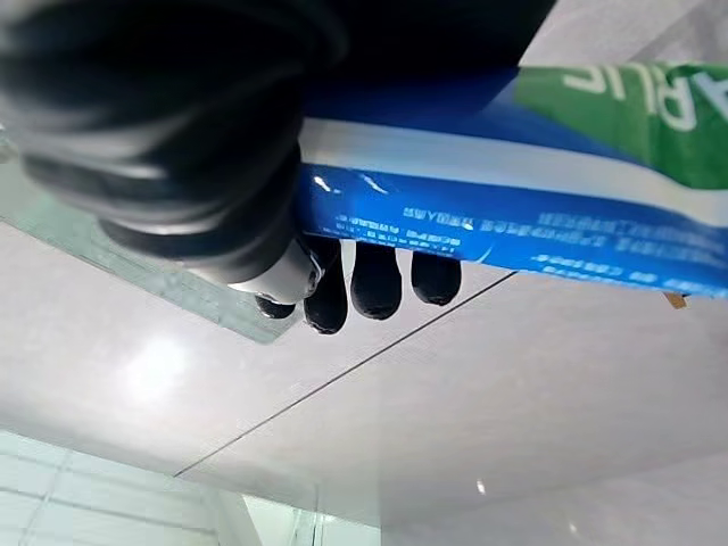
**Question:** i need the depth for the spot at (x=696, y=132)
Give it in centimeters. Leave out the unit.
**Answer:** 6

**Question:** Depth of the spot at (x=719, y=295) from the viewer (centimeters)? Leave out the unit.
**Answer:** 7

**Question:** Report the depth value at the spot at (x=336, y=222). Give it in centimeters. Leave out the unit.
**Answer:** 9

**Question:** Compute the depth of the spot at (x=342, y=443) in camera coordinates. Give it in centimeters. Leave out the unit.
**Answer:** 88

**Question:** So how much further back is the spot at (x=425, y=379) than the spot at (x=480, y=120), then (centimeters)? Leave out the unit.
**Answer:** 62

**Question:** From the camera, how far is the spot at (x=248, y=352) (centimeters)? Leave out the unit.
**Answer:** 67

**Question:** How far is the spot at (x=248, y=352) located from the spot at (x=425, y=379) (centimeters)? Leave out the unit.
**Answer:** 34

